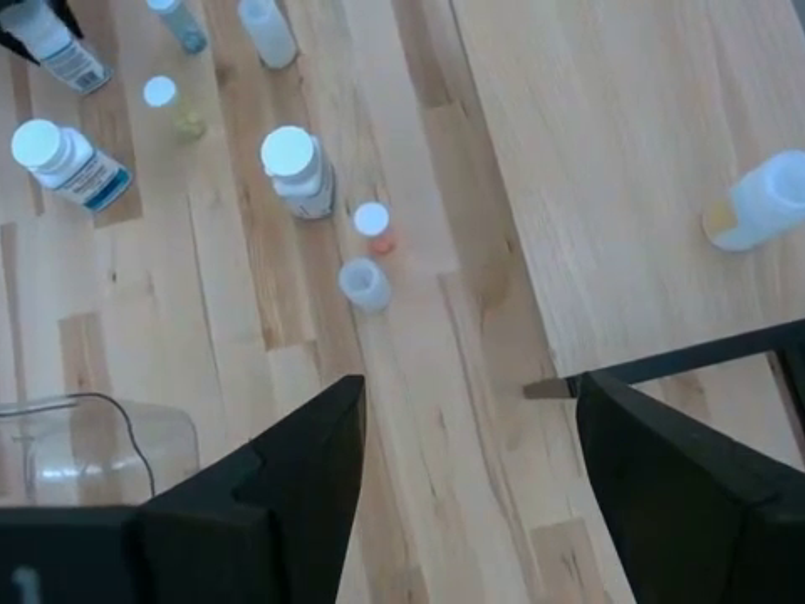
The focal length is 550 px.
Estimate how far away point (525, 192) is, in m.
0.317
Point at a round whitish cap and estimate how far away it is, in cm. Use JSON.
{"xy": [37, 136], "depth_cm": 41.3}
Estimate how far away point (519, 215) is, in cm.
31.5
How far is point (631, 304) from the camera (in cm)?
30.2
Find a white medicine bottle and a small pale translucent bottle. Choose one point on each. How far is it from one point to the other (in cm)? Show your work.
White medicine bottle: at (299, 168), depth ~ 39.6 cm
Small pale translucent bottle: at (165, 99), depth ~ 43.6 cm
Offset across the image ~ 13.5 cm
Depth offset = 43.6 - 39.6 = 4.0 cm
Straight-line distance = sqrt(offset across the image**2 + depth offset**2) = sqrt(13.5**2 + 4.0**2) = 14.1 cm
